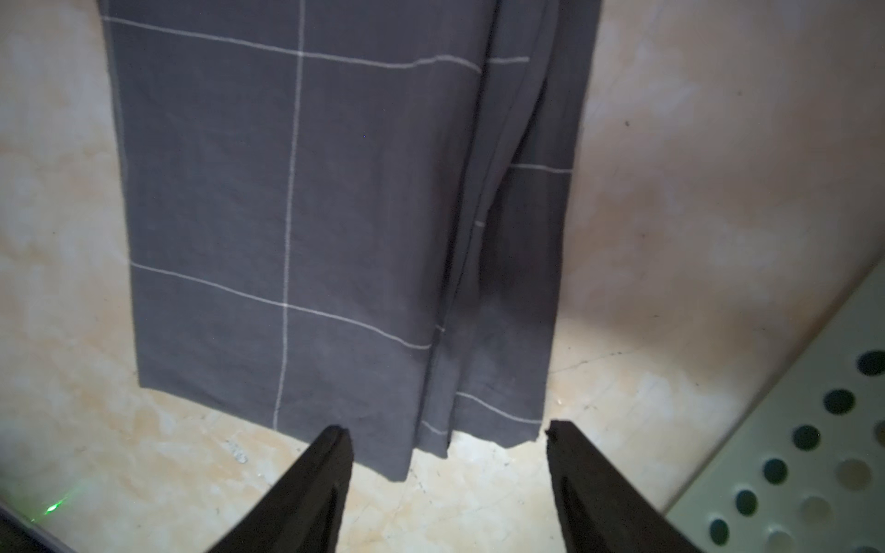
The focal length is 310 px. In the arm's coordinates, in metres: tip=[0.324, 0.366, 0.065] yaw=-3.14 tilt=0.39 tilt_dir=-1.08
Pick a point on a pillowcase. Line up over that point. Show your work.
Pillowcase: pixel (287, 192)
Where the gripper would land: (462, 383)
Offset right in the image ≈ -0.072 m
Offset up in the image ≈ 0.077 m
Image right, in the arm's axes = (cos(yaw), sin(yaw)) = (cos(-3.14), sin(-3.14)) = (-1.000, -0.002)
Image up, in the arm's axes = (-sin(yaw), cos(yaw)) = (0.002, -1.000)
Move = offset right × image right + offset up × image up = -0.072 × (-1.000, -0.002) + 0.077 × (0.002, -1.000) = (0.072, -0.077) m
New position = tip + move = (0.324, 0.366) + (0.072, -0.077) = (0.396, 0.289) m
Distance to move = √(0.072² + (-0.077)²) = 0.105 m
Already lined up (within 0.02 m)? 0.105 ≥ 0.02, so no
